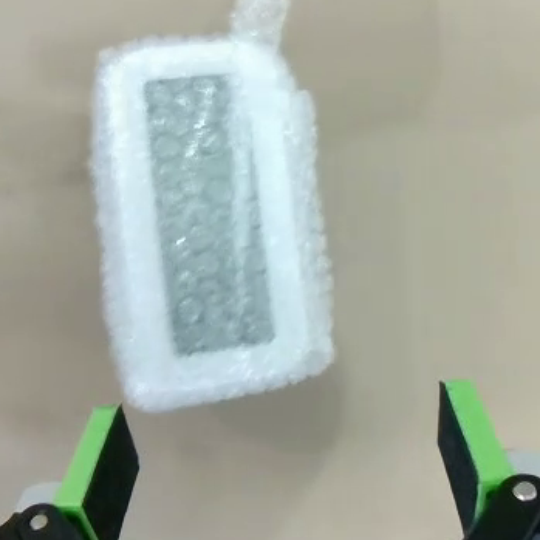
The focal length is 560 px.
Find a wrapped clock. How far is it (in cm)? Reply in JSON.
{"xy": [212, 232], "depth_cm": 21.5}
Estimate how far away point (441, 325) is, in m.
0.302
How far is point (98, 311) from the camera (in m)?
0.275
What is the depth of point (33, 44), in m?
0.249
